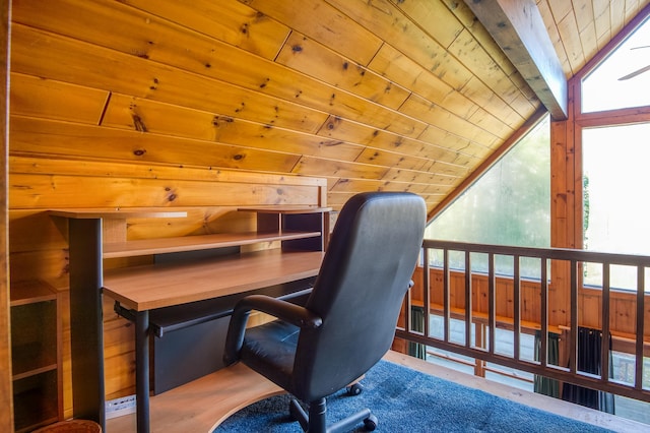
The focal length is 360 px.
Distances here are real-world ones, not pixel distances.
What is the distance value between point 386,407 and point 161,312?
1208mm

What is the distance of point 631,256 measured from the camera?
1686 millimetres

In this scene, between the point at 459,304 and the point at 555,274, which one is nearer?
the point at 555,274

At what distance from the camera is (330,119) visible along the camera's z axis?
6.90ft

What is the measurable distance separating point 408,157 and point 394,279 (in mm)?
2111

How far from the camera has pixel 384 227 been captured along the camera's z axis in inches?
39.9

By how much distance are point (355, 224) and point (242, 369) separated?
1501 millimetres

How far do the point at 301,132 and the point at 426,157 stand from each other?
157 centimetres

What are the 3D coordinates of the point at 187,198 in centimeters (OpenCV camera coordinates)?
(-72, -9, 186)

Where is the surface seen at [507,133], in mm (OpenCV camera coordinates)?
(1928, -875, 3758)

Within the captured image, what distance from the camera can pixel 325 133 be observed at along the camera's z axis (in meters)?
2.20

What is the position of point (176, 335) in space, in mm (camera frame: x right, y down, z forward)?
(-743, 596, 1774)

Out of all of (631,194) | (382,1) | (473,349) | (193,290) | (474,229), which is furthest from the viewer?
(474,229)

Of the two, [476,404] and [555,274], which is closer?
[476,404]

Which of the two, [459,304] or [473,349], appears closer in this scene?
[473,349]

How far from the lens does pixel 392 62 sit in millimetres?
1922

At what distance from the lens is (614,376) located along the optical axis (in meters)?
3.65

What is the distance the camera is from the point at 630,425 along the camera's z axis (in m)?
1.65

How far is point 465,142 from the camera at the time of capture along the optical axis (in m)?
3.40

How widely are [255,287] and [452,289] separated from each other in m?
3.84

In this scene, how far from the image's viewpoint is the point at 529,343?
417cm

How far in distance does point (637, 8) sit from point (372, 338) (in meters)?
4.16

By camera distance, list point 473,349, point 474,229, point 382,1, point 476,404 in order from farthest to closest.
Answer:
1. point 474,229
2. point 473,349
3. point 476,404
4. point 382,1
